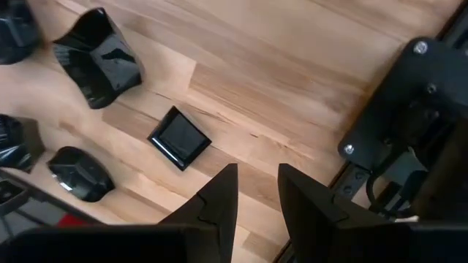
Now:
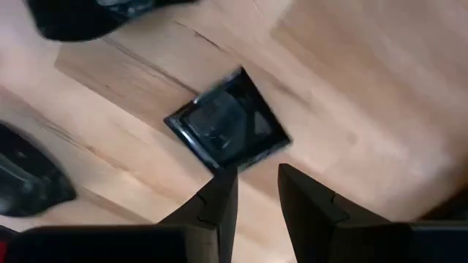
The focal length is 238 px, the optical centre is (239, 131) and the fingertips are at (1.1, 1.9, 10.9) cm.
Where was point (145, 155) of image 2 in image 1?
[147, 162]
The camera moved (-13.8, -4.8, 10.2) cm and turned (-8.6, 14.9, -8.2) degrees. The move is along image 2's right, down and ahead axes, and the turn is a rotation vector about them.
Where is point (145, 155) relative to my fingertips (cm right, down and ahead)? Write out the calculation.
Same point in image 1: (147, 162)
Lens distortion: small
Without the rotation = (147, 162) rotated by (8.6, -14.9, 8.2) degrees = (65, 108)
Shift in x = 65 - 145 = -80 px
Pixels from centre = 65 - 239 = -174 px
Depth = (focal length × move right - pixels from centre × move ahead) / shift = (238 × (-13.8) - (-174) × 10.2) / (-80) = (-3284.4 - (-1774.8)) / (-80) = -1509.6 / (-80) = 18.9 cm
Right of the camera = (x - centre x) × depth / focal length = (145 - 239) × 18.9 / 238 = -7.5 cm
Down from the camera = (y - centre y) × depth / focal length = (155 - 131) × 18.9 / 238 = 1.9 cm
Offset = (right, down, depth) - fingertips = (-7.5, 1.9, 18.9) - (1.1, 1.9, 10.9) = (-8.6, 0.0, 8.0) cm
Between the fingers? no
